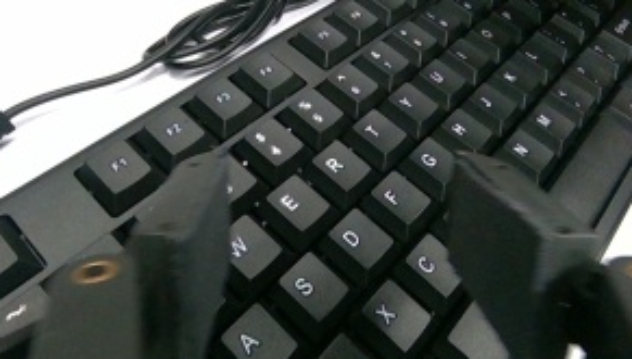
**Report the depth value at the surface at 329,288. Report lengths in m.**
0.118 m

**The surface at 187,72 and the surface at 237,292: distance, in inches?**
3.8 in

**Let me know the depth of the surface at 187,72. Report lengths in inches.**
6.9 in

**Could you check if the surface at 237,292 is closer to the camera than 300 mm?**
Yes

